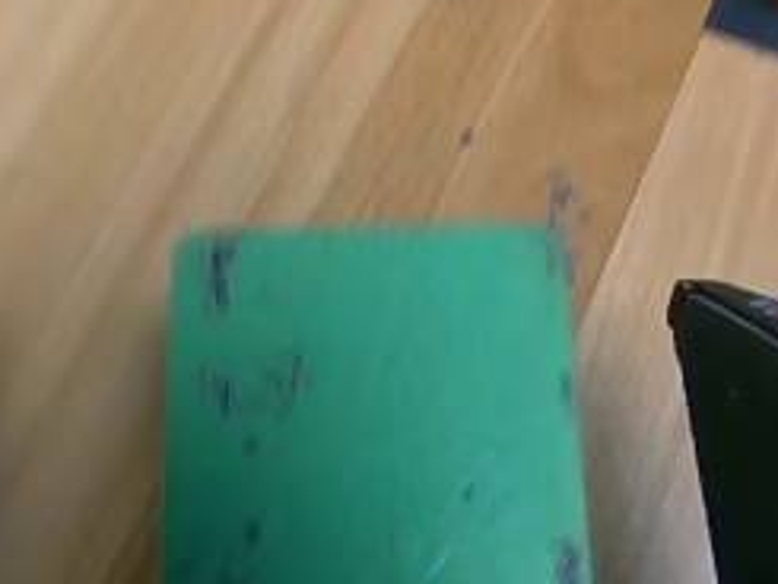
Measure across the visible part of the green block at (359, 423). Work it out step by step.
Physical size ≈ 3.9 cm
Edges: (166, 427), (579, 419)
Apparent size = √((579 - 166)² + (427 - 419)²) = 413 px
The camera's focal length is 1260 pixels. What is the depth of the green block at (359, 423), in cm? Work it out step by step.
Distance from the camera = focal length × physical size / apparent size = 1260 × 3.9 / 413 = 11.9 cm
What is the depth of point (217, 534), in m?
0.116
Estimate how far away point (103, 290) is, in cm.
16.9
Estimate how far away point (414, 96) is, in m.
0.176
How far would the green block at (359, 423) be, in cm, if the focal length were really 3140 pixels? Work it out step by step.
Distance from the camera = focal length × physical size / apparent size = 3140 × 3.9 / 413 = 29.7 cm
